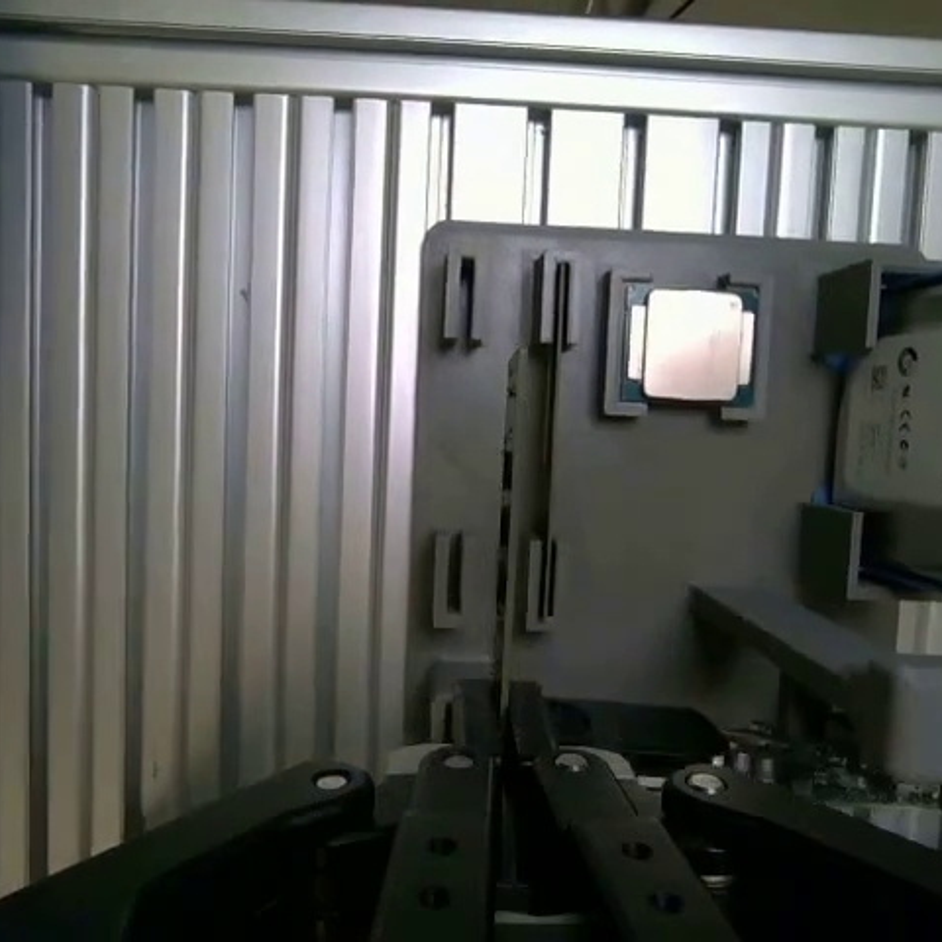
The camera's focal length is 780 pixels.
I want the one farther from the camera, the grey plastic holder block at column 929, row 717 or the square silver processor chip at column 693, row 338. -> square silver processor chip
